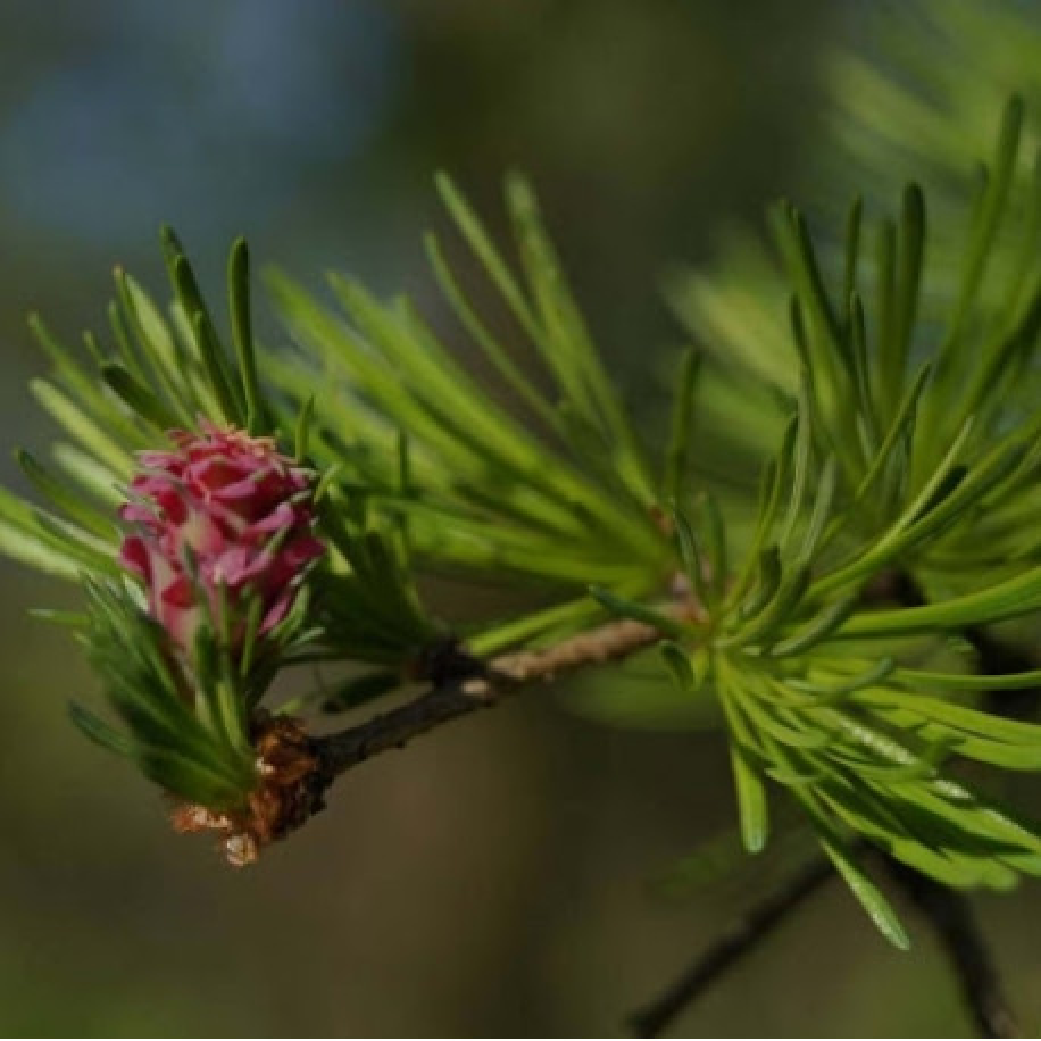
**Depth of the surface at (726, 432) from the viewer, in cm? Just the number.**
21.8

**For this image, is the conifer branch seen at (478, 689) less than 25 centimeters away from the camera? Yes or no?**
Yes

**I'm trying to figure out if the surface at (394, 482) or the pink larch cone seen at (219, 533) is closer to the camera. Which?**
pink larch cone seen at (219, 533)

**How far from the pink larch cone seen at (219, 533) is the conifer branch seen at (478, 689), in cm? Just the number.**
2.4

